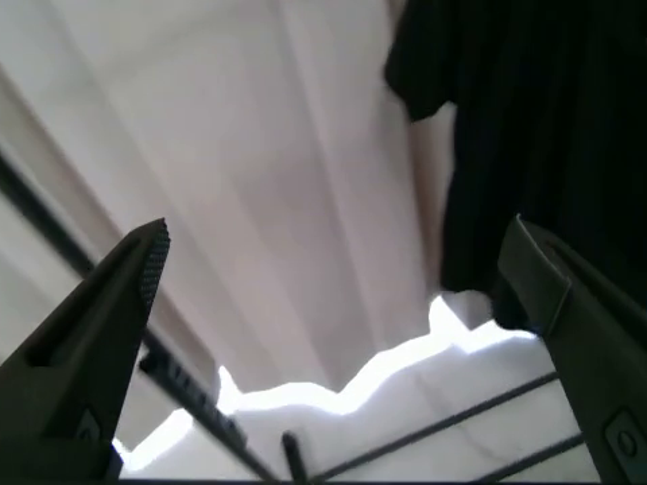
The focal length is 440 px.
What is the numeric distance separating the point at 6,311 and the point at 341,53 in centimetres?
70.4

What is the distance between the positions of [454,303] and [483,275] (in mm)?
385

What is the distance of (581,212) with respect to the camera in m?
0.522

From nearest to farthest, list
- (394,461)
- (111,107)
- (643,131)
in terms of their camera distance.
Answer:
(643,131) → (111,107) → (394,461)

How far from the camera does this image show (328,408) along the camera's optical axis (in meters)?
1.118

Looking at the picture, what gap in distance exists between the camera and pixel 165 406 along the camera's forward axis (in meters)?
1.092

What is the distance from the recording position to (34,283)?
70.6 cm

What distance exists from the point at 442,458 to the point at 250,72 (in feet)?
2.996

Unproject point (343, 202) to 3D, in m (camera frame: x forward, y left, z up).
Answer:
(0.796, -0.033, 0.072)

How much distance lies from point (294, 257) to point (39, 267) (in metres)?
0.435

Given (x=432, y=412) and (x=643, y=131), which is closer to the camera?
(x=643, y=131)

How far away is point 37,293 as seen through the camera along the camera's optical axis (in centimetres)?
72.0

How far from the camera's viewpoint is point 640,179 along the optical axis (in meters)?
0.469

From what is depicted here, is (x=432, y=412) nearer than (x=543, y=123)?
No

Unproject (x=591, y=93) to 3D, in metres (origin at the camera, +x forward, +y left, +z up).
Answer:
(0.441, -0.262, 0.147)

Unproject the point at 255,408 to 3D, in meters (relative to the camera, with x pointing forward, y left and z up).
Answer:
(1.148, 0.184, -0.444)

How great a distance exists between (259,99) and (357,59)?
0.155 meters

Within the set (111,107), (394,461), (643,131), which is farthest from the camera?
(394,461)

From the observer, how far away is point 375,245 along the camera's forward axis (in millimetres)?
897

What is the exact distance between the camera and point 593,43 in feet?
1.363

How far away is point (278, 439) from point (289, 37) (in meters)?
0.927

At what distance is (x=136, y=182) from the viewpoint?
2.120 feet

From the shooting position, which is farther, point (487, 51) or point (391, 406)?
point (391, 406)
